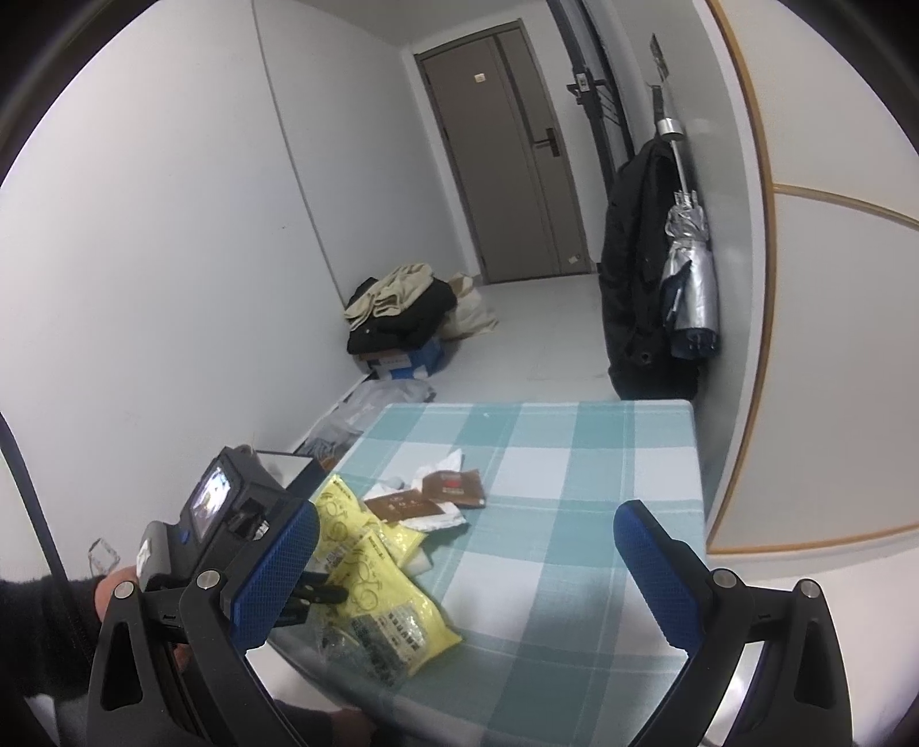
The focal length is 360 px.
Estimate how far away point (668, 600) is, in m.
0.066
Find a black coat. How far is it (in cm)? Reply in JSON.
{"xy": [643, 366], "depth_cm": 47.3}
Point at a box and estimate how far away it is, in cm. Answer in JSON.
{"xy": [390, 364], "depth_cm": 157.3}
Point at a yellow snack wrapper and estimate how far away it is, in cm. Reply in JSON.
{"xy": [346, 522], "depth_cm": 29.7}
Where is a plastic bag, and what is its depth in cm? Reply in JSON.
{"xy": [470, 317], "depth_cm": 173.2}
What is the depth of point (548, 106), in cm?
169.5
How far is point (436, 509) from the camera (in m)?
0.317
